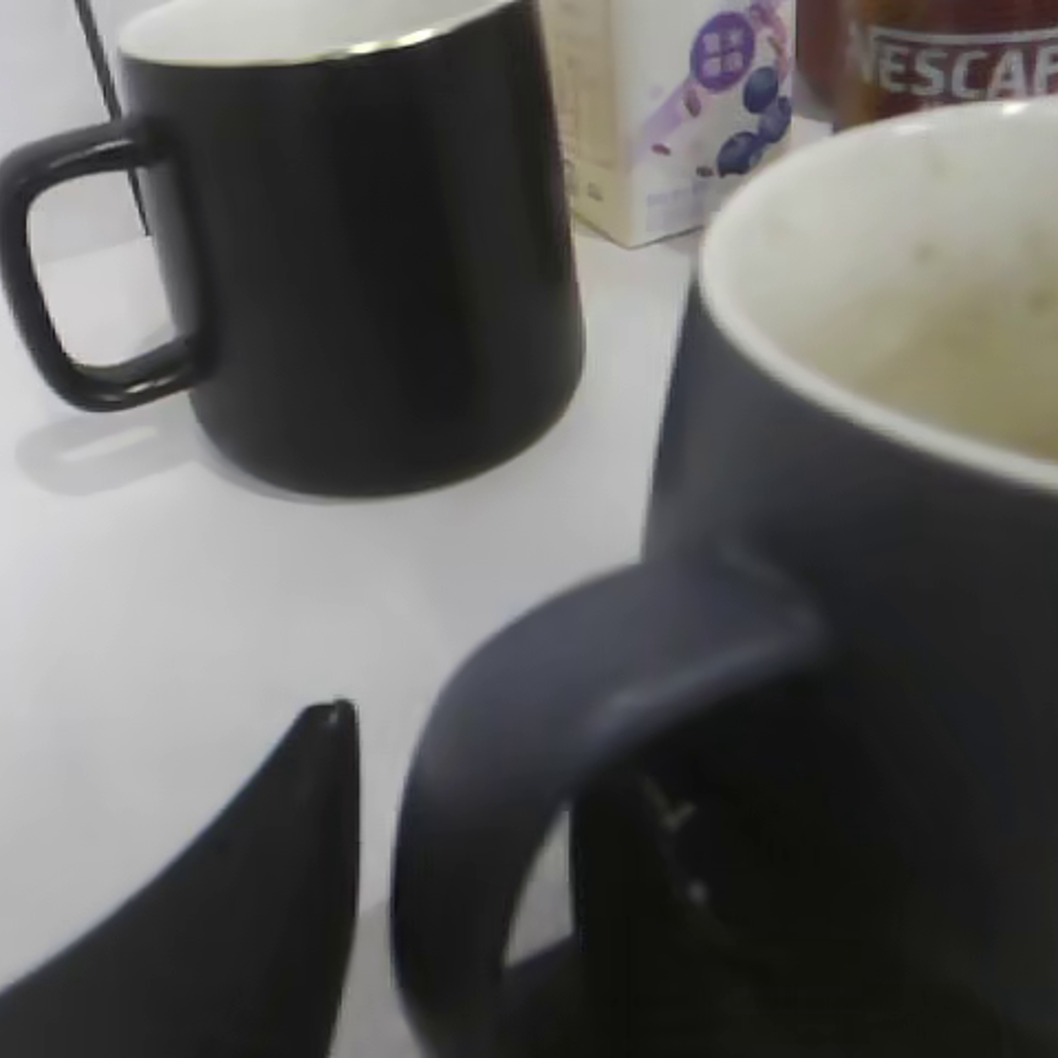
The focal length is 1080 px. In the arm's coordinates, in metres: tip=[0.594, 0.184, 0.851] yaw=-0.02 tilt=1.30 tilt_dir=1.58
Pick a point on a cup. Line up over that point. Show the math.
Cup: pixel (347, 164)
Spot straight below the gripper: (481, 934)
Offset right in the picture ≈ -0.016 m
Offset up in the picture ≈ 0.104 m
Picture right, in the arm's axes = (cos(yaw), sin(yaw)) = (cos(-0.02), sin(-0.02)) = (1.000, -0.020)
Picture up, in the arm's axes = (-sin(yaw), cos(yaw)) = (0.020, 1.000)
Move = offset right × picture right + offset up × picture up = -0.016 × (1.000, -0.020) + 0.104 × (0.020, 1.000) = (-0.014, 0.104) m
Goal = tip + move = (0.594, 0.184) + (-0.014, 0.104) = (0.580, 0.288) m
Length of the move = √((-0.014)² + 0.104²) = 0.105 m
Lined up to begin with (within 0.02 m)? 0.105 ≥ 0.02, so no
